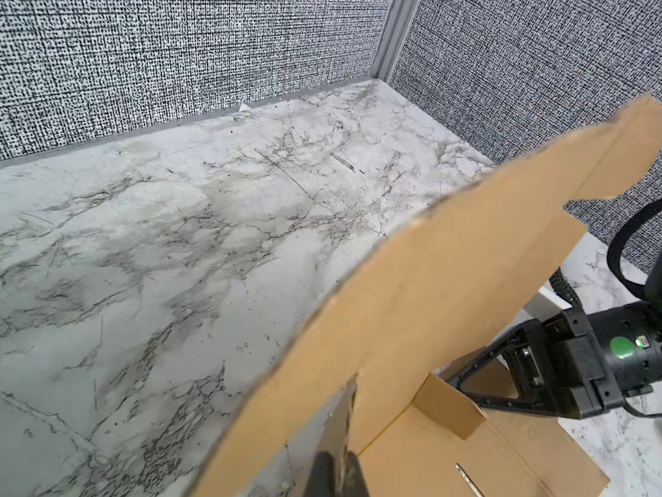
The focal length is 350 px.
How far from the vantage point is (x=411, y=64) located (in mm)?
765

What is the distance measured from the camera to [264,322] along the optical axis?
0.316 m

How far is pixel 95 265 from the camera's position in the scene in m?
0.303

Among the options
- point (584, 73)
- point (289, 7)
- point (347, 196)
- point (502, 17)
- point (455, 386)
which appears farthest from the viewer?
point (502, 17)

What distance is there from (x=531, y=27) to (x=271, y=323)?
0.644 metres

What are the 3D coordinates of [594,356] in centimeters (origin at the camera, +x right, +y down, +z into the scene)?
(17.6, 6.8, 23.3)

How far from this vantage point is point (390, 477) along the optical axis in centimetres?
25.2

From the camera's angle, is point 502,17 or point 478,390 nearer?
point 478,390

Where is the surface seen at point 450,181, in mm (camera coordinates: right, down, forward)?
(192, -97, 573)

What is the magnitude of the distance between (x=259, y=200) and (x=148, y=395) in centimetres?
22.7

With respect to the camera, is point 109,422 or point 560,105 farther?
point 560,105

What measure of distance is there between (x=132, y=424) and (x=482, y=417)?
251 millimetres

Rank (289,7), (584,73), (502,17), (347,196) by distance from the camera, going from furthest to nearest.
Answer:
(502,17)
(584,73)
(289,7)
(347,196)

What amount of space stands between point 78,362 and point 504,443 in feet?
1.106

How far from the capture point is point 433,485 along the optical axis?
0.833 ft

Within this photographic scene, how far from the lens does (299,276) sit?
360 mm

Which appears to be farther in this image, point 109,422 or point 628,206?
point 628,206

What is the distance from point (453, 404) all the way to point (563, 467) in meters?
0.112

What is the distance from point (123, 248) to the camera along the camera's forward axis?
32.2 cm

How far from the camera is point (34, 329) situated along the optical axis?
25.7 cm

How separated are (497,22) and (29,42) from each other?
0.678m

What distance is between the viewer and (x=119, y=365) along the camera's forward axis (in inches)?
10.14

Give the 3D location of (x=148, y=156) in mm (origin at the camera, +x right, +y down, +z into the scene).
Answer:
(-205, -95, 406)
